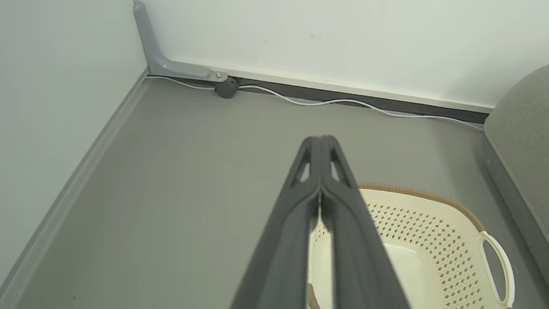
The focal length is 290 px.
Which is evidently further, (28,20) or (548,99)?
(548,99)

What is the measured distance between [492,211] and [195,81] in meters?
0.749

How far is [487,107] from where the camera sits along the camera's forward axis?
710 millimetres

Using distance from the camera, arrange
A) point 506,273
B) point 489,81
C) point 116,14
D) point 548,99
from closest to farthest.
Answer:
point 506,273 < point 548,99 < point 116,14 < point 489,81

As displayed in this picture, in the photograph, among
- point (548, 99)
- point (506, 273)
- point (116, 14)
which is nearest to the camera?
point (506, 273)

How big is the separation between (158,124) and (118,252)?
0.281m

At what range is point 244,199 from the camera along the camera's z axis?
566 millimetres

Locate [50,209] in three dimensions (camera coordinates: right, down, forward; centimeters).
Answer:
(-33.3, 8.2, 47.0)

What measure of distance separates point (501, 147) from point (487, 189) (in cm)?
11.7

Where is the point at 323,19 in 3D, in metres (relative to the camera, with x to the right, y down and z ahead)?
(0.105, -0.292, 0.599)

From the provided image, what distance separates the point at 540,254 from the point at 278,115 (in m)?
0.586

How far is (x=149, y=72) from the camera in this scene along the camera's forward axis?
0.703m

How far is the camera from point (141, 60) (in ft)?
2.140

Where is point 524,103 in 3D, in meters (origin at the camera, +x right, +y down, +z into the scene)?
(0.483, -0.095, 0.495)

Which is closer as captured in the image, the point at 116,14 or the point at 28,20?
the point at 28,20

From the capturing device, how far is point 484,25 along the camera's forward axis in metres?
0.558

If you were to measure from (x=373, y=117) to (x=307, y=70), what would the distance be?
210 millimetres

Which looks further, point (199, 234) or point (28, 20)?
point (199, 234)

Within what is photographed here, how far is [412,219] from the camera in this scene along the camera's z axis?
465 millimetres

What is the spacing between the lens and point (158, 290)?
464 millimetres

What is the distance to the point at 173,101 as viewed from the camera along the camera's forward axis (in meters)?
0.713

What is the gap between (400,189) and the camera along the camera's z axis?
430 mm

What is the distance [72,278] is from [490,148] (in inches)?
31.32
